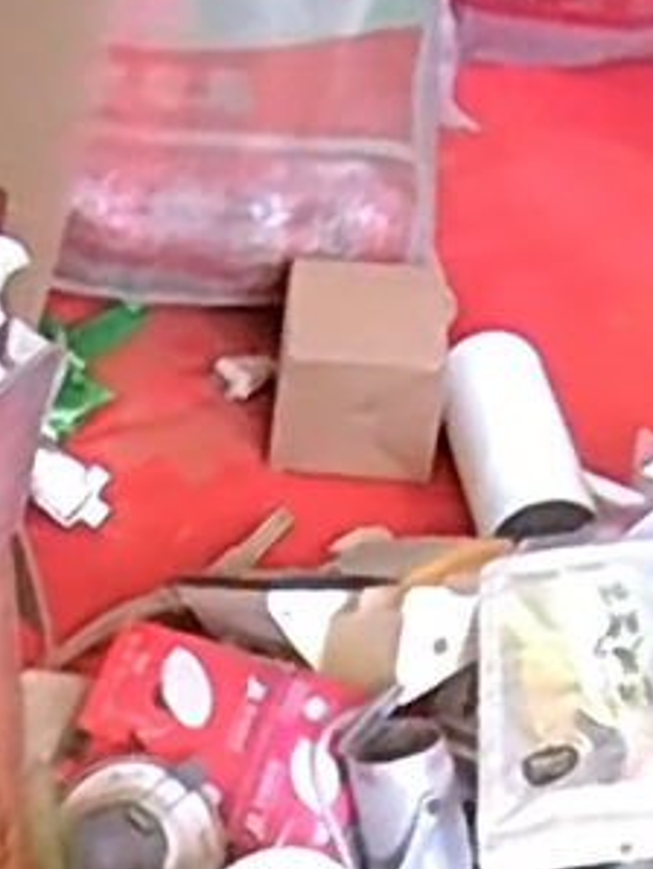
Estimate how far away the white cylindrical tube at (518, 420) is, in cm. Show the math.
Edges: (475, 333), (540, 535)
Actual size ~ 14.0 cm
Size in the image = sqrt((540 - 475)**2 + (535 - 333)**2) = 212 px
Focal length ~ 1820 px
Depth = focal length * actual size / size in the image = 1820 * 14.0 / 212 = 120.2 cm
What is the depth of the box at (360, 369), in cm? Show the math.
Edges: (373, 263), (350, 477)
Actual size ~ 14.7 cm
Size in the image = sqrt((373 - 350)**2 + (477 - 263)**2) = 215 px
Depth = focal length * actual size / size in the image = 1820 * 14.7 / 215 = 124.4 cm
